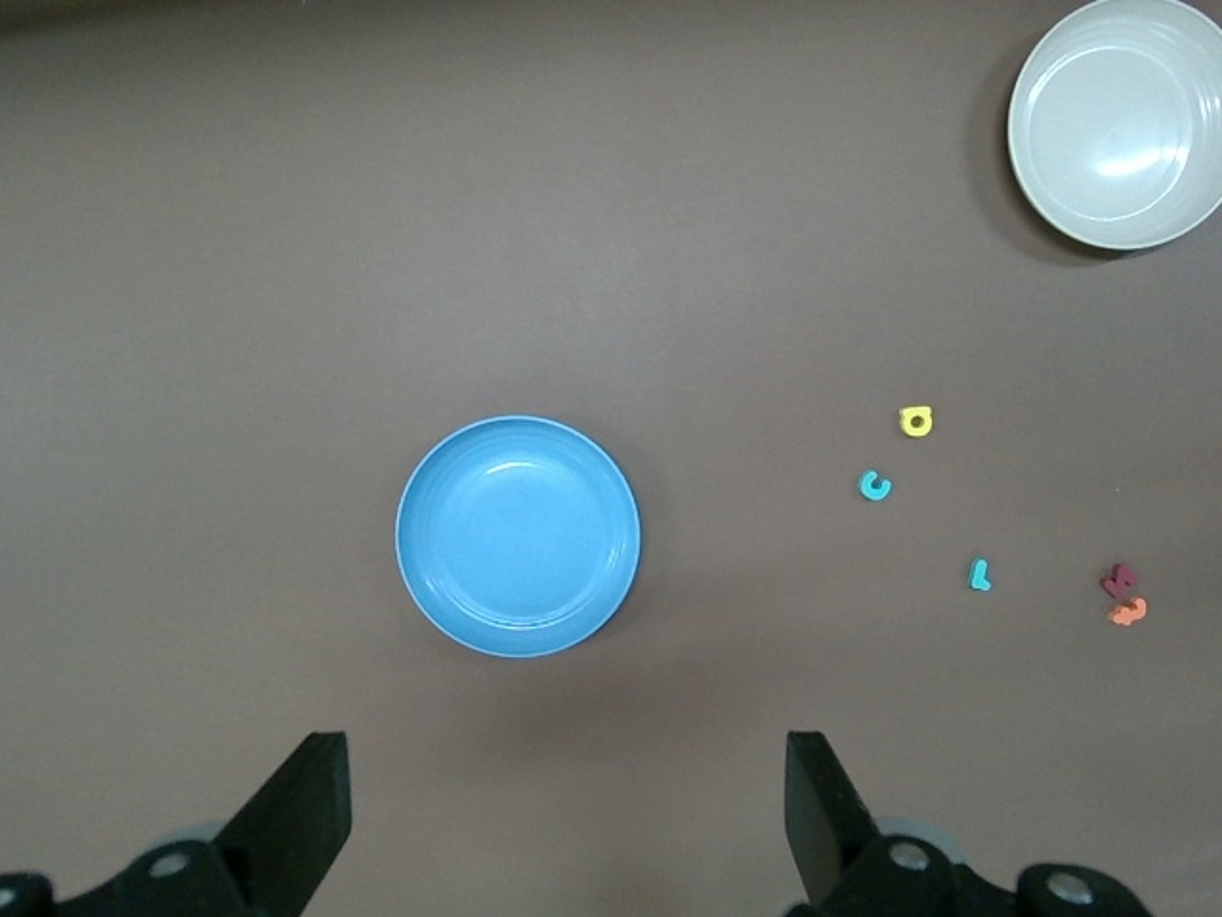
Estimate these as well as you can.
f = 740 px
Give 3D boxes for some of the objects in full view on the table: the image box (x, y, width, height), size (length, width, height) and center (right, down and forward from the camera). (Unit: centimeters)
1. blue plate: [397, 416, 243, 241]; [19.3, 19.3, 1.8]; [-7.7, 6.5, 61.3] cm

